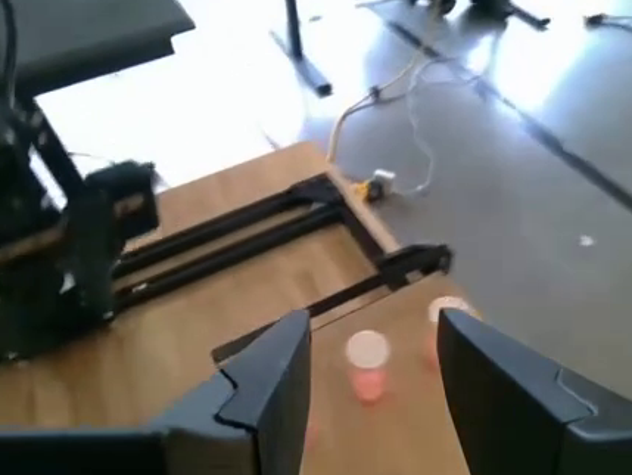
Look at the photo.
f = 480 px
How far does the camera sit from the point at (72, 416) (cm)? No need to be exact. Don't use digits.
Fifty centimetres
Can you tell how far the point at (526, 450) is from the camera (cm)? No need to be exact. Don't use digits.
Seven centimetres
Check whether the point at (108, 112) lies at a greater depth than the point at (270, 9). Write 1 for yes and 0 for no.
0
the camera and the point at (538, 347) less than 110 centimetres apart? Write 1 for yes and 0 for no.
0
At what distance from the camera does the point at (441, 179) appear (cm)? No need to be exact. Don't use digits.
One hundred ninety centimetres
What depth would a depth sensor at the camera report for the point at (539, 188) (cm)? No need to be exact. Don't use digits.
One hundred eighty-two centimetres
